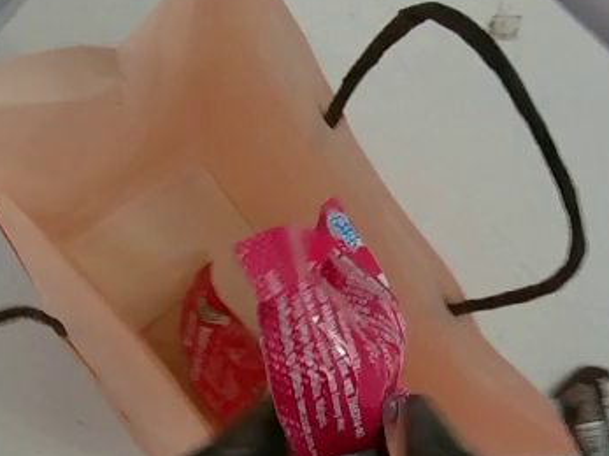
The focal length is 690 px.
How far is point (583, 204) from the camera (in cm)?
55.7
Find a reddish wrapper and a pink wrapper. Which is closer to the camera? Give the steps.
Reddish wrapper: at (222, 363), depth ≈ 41.8 cm
Pink wrapper: at (332, 344), depth ≈ 11.4 cm
Depths: 11.4 < 41.8
Answer: pink wrapper
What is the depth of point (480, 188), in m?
0.53
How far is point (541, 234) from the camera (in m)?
0.54
